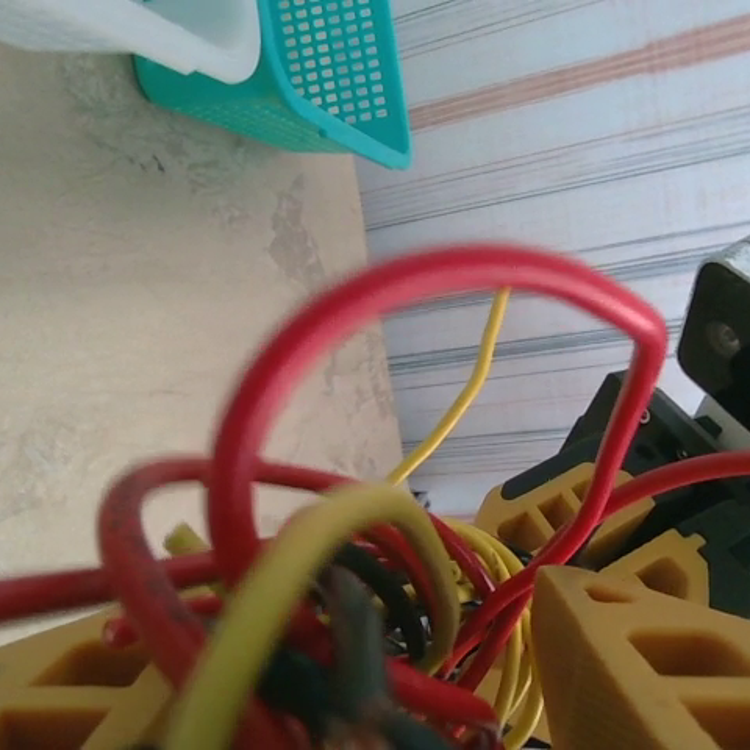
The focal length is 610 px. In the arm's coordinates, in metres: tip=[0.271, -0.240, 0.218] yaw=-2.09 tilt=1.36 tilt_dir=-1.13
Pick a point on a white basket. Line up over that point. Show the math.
White basket: at (188, 42)
Where the gripper would land: left of the picture
Offset right in the picture ~ 0.018 m
Offset up in the picture ~ 0.204 m
Picture right, in the arm's axes = (cos(yaw), sin(yaw)) = (cos(-2.09), sin(-2.09)) = (-0.496, -0.868)
Picture up, in the arm's axes = (-sin(yaw), cos(yaw)) = (0.868, -0.496)
Move = offset right * picture right + offset up * picture up = 0.018 * (-0.496, -0.868) + 0.204 * (0.868, -0.496) = (0.168, -0.117) m
Target = tip + move = (0.271, -0.240) + (0.168, -0.117) = (0.439, -0.357) m
Distance to move = sqrt(0.168**2 + (-0.117)**2) = 0.205 m
Already lined up (within 0.02 m)? 0.205 >= 0.02, so no
